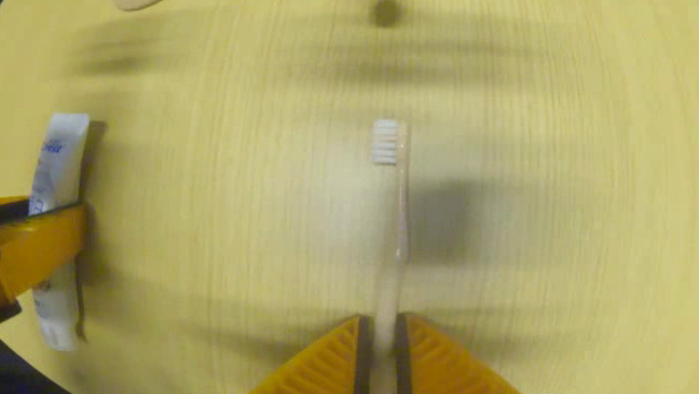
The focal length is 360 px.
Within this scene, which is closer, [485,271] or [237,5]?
[485,271]

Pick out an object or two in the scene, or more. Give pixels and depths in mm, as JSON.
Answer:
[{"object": "toothbrush", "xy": [388, 297], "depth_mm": 141}, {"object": "desktop", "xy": [605, 159], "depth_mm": 131}]

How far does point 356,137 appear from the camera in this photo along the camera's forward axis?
0.15 metres

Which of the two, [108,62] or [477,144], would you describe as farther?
[108,62]

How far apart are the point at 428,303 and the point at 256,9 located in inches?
7.26

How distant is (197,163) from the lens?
15.8 centimetres

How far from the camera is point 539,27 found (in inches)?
5.45

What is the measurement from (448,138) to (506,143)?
0.083 feet

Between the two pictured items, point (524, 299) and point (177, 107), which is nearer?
point (524, 299)

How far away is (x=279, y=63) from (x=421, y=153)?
82mm

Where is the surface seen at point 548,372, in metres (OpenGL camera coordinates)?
(0.092, -0.093, -0.127)

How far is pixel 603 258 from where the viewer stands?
0.420ft

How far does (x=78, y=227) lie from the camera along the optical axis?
0.505ft

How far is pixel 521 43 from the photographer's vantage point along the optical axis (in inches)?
5.50

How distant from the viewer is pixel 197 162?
15.8cm

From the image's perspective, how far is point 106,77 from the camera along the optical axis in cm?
17.3

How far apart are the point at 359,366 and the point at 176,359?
114 millimetres

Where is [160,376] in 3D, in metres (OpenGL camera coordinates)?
(-0.110, -0.114, -0.155)
